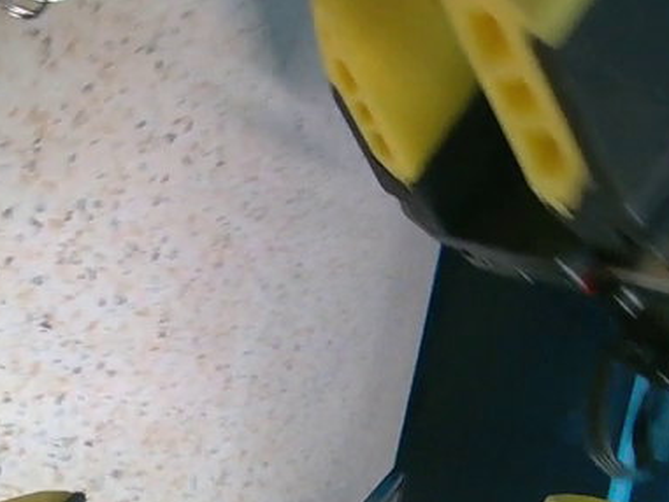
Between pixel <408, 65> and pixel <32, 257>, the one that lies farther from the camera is pixel <408, 65>.
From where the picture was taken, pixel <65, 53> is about 15.0 cm away.
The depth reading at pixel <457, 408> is 71.0 cm.
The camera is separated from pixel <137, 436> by 20.8 cm.
